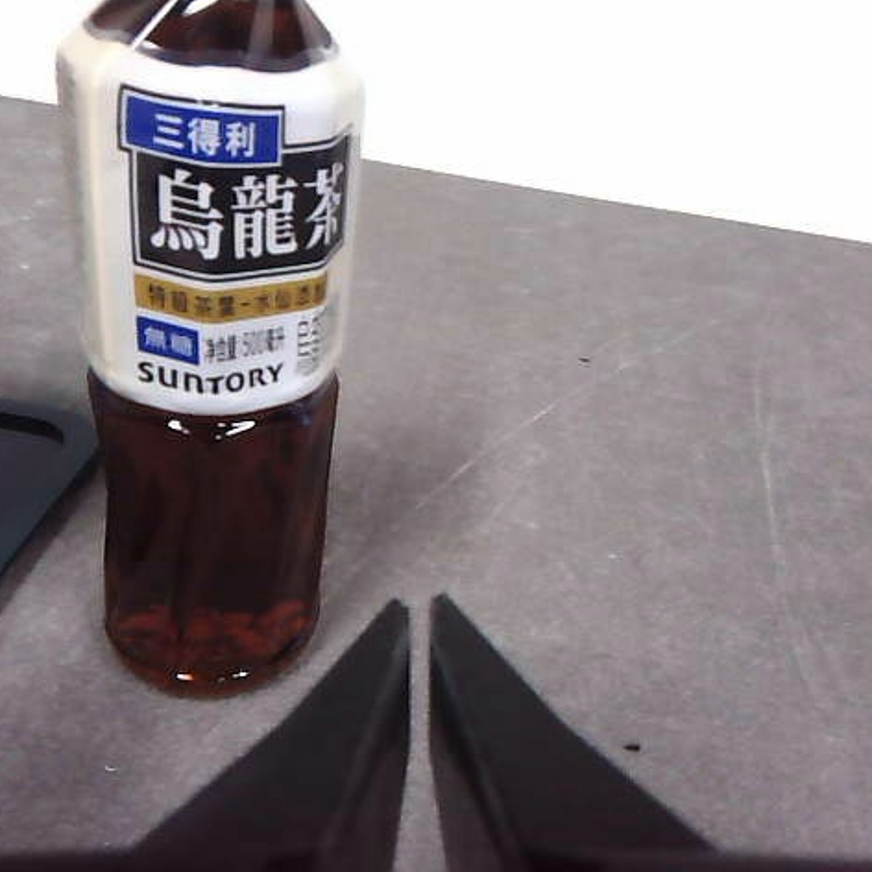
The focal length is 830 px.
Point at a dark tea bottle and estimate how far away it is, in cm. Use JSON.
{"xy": [209, 96], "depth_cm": 15.1}
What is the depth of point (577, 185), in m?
0.69
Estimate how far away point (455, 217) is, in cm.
60.5
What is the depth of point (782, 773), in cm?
25.2
